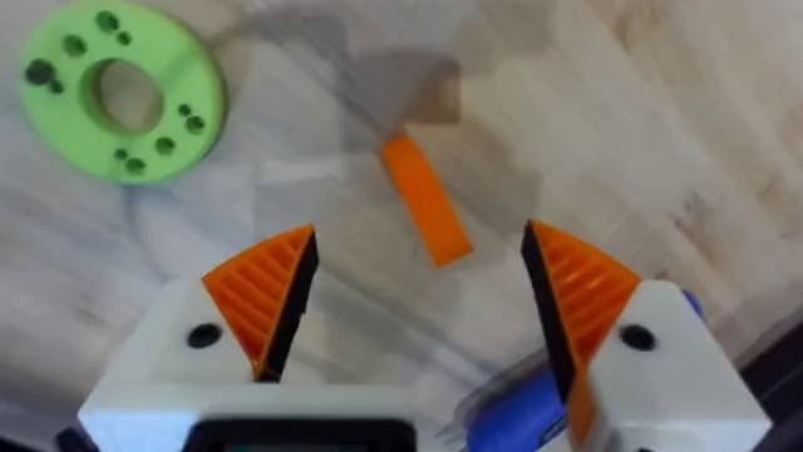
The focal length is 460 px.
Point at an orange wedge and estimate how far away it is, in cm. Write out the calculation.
Location: (427, 202)
Endpoints: (407, 208), (443, 189)
Size in the image = sqrt((443 - 407)^2 + (208 - 189)^2) = 41 px
Actual size ≈ 1.9 cm
Depth = focal length * actual size / size in the image = 460 * 1.9 / 41 = 21.3 cm
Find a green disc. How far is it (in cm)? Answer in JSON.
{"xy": [123, 91], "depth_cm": 23.6}
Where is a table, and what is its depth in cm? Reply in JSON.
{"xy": [627, 114], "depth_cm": 30.2}
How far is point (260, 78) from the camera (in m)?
0.251
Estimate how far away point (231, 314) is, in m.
0.169
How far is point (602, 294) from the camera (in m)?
0.175
